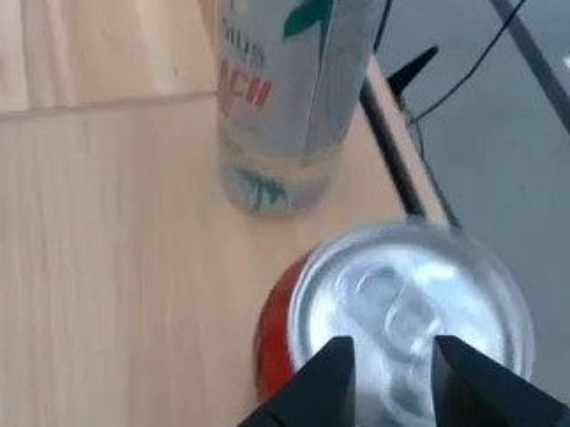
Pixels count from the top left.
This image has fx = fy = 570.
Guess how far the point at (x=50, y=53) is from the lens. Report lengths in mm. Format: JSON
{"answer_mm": 385}

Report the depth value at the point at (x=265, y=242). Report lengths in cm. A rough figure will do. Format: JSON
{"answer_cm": 27}

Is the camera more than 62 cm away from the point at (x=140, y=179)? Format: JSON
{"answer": false}

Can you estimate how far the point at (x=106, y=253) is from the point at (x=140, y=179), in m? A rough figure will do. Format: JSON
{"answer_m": 0.04}

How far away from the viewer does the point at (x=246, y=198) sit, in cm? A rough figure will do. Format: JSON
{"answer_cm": 27}

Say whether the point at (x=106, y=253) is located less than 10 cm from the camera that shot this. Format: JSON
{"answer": false}

